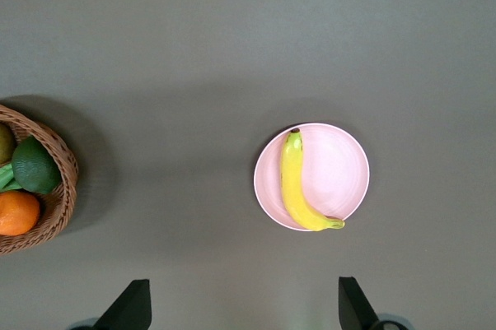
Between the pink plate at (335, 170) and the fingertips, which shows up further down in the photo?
In the photo, the fingertips appear further down.

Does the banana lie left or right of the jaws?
Looks like right.

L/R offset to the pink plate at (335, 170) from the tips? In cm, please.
It's 13.8 cm to the right.

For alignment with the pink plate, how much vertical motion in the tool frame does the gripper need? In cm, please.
Just 0.8 cm up.

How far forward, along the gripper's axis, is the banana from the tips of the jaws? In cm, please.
About 37.9 cm along the axis.

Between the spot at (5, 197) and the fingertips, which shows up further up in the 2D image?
The spot at (5, 197) is further up in the 2D image.

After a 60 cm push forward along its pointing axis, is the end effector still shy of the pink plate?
No

